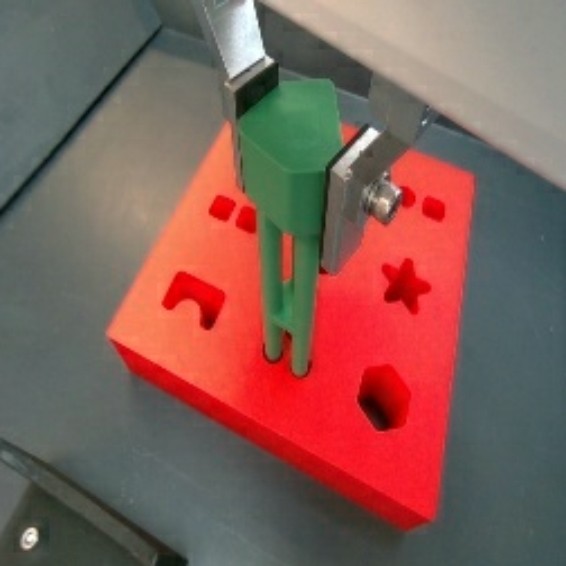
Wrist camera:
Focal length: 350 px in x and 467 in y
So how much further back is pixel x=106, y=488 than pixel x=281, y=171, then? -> 12.3 cm
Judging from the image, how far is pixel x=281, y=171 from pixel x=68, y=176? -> 33.4 cm
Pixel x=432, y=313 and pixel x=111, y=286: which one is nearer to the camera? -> pixel x=432, y=313
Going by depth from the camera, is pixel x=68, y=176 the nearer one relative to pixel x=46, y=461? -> no
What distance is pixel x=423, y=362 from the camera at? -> 24.0 cm
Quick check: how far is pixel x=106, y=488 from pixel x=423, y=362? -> 23.0 cm
